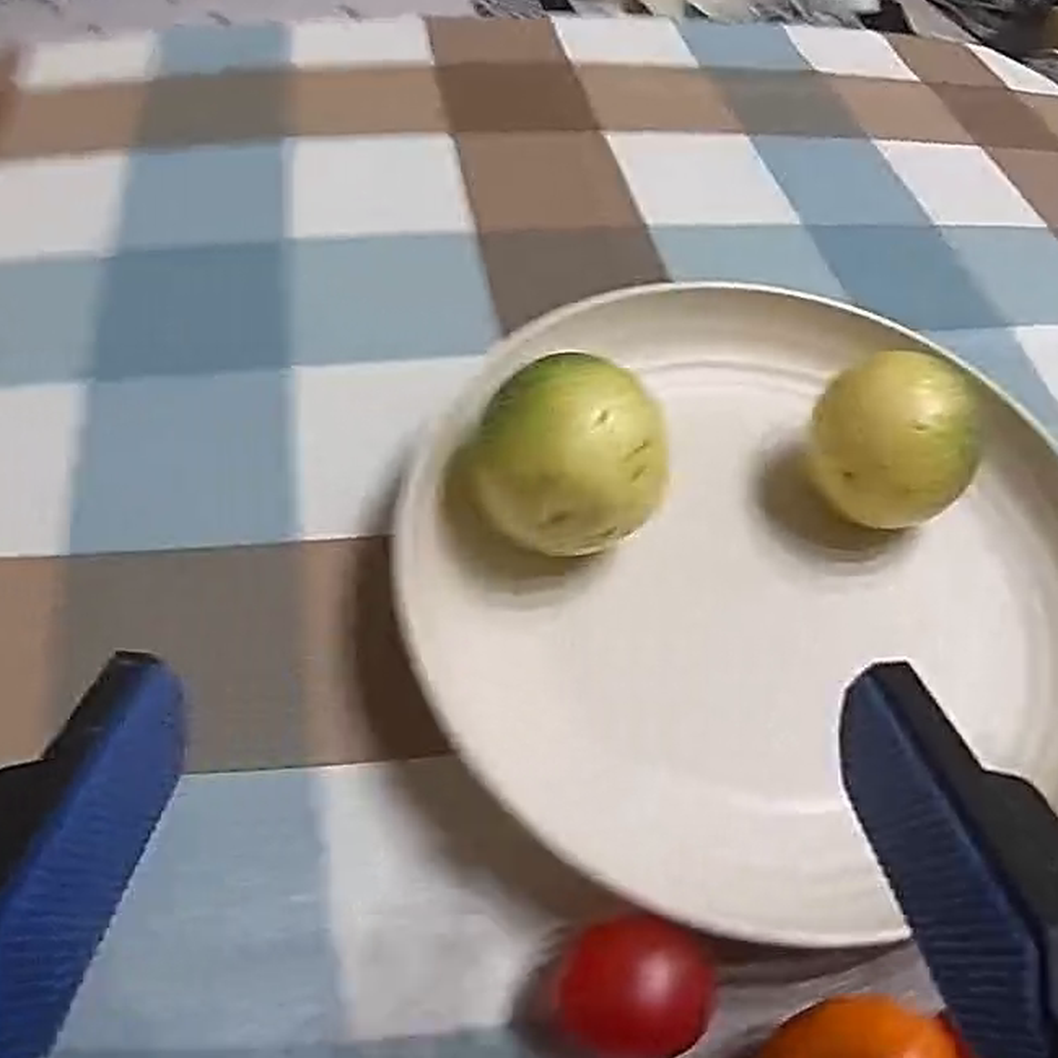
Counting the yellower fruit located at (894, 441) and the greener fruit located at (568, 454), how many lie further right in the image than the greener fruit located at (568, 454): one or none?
one
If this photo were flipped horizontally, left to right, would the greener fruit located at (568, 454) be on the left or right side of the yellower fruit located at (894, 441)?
right
